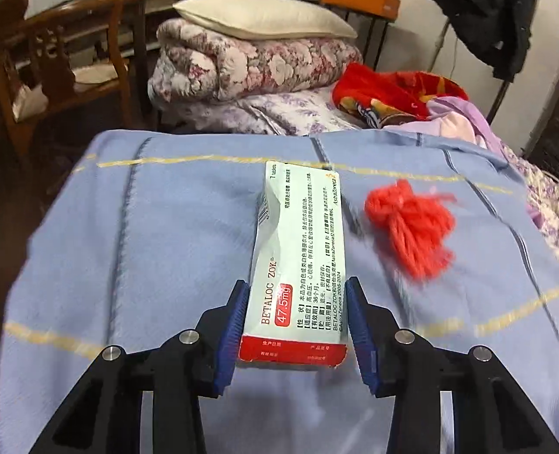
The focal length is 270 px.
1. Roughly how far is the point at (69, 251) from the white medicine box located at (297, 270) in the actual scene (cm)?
About 15.0 cm.
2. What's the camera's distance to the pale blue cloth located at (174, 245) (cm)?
About 15.2 cm.
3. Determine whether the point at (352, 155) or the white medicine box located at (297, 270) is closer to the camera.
The white medicine box located at (297, 270).
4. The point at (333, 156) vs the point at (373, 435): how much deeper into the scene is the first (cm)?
About 13.8 cm.
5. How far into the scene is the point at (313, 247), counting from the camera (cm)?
About 12.5 cm.
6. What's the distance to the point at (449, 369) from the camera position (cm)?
About 5.9 cm.
